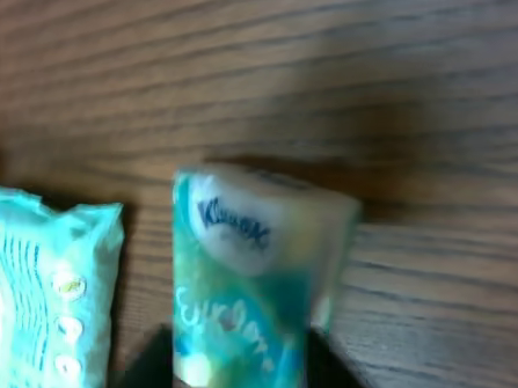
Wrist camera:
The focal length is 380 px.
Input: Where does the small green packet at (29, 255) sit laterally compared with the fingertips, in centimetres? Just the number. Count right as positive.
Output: -7.5
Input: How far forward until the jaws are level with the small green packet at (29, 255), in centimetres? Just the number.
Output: 3.5
